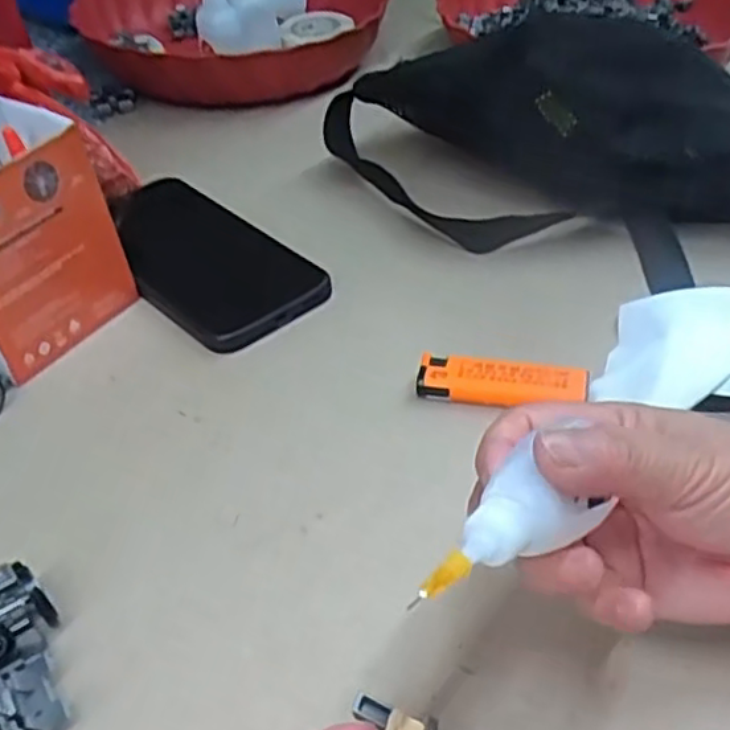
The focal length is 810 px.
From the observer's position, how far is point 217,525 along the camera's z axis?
337 mm

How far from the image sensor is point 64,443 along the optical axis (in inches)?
15.36

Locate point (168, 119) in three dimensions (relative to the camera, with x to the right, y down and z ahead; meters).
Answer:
(-0.145, -0.181, 0.646)

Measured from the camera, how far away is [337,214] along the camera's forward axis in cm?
51.9

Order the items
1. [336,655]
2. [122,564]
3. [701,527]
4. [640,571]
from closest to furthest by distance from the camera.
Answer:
[701,527], [640,571], [336,655], [122,564]

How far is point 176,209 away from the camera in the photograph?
0.533 metres

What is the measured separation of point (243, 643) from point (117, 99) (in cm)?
49.6

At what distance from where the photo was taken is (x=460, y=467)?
35.7 centimetres

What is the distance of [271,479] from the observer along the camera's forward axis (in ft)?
1.176

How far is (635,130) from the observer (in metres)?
0.459

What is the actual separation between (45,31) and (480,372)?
24.75 inches

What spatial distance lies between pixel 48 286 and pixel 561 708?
0.309 metres

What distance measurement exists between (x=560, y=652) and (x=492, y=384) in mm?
137

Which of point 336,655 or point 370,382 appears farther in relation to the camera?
point 370,382

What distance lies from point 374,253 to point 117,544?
0.230 metres

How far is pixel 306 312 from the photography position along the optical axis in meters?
0.448

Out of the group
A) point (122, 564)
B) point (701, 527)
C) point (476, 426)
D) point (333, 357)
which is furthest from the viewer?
point (333, 357)

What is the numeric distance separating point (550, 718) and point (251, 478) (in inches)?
6.44

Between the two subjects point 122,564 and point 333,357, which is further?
point 333,357

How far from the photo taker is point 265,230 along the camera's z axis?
500 millimetres

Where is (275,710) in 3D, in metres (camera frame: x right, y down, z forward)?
(-0.031, 0.121, 0.278)

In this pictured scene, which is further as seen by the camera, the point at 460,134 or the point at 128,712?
the point at 460,134

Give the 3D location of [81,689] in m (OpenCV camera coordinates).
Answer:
(-0.100, 0.116, 0.289)
